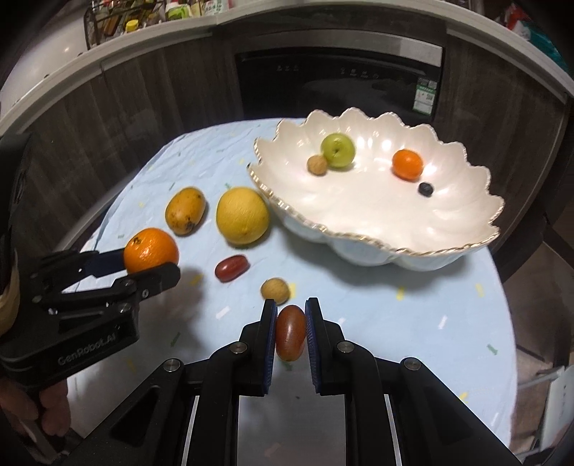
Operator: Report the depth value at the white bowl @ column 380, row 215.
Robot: approx. 23 centimeters
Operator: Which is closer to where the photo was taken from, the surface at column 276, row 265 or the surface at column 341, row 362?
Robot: the surface at column 341, row 362
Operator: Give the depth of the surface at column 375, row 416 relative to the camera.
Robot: approx. 4 centimeters
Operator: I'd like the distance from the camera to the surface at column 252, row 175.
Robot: approx. 19 centimeters
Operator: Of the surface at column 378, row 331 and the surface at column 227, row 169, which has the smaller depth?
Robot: the surface at column 378, row 331
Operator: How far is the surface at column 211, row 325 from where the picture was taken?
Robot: approx. 17 centimeters
